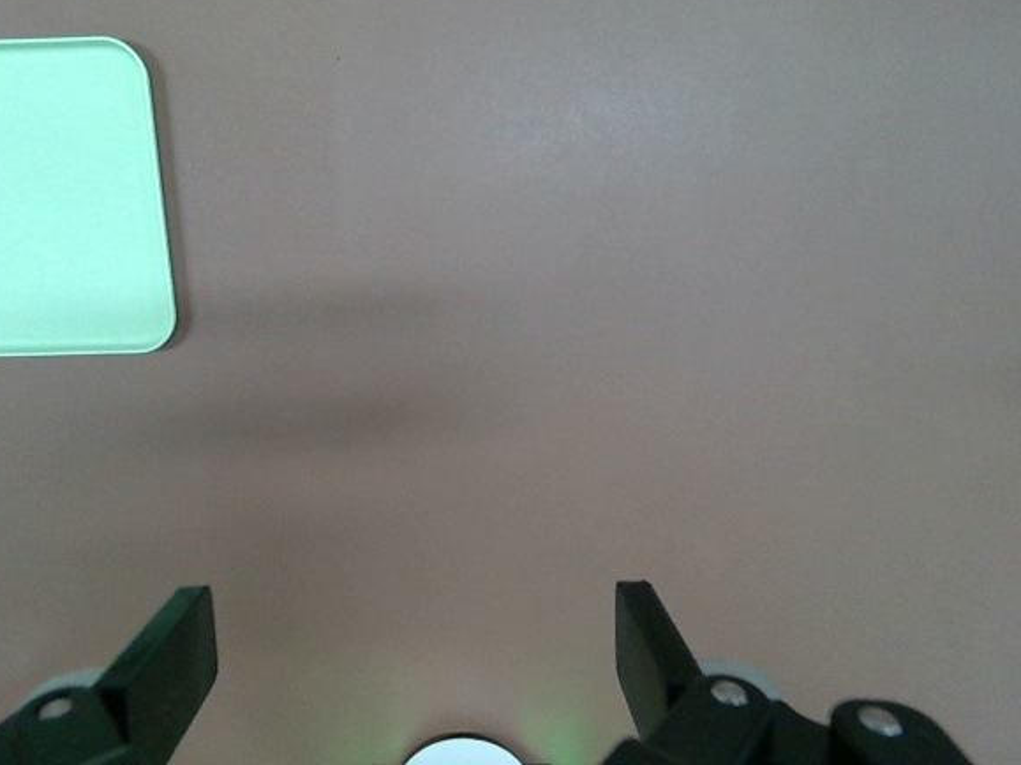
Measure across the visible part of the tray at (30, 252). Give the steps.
Real span ~ 27.0 cm
Opposite edges: (27, 40), (34, 356)
Apparent span = sqrt((34 - 27)**2 + (356 - 40)**2) = 316 px
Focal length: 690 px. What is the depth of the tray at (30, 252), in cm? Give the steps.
Distance = focal length * real span / apparent span = 690 * 27.0 / 316 = 59.0 cm
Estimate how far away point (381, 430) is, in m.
0.629
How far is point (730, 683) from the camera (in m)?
0.104
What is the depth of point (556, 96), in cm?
56.4
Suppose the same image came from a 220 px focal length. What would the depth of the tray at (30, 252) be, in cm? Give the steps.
Distance = focal length * real span / apparent span = 220 * 27.0 / 316 = 18.8 cm
